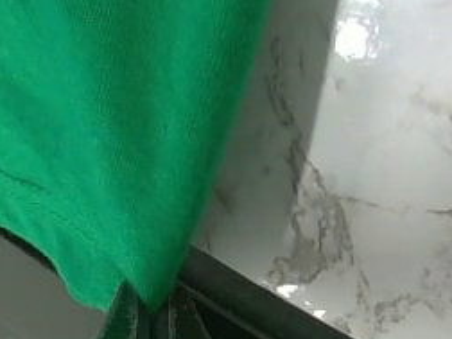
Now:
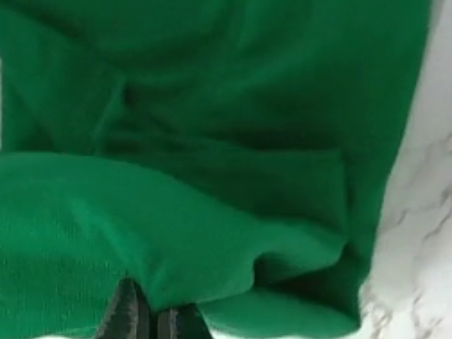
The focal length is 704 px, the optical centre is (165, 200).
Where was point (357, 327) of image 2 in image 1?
out of view
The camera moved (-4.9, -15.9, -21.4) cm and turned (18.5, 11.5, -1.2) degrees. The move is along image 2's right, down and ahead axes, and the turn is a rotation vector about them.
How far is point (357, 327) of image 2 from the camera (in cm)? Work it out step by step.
In image 1: out of view, so can't triangulate
Depth ≈ 28.0 cm
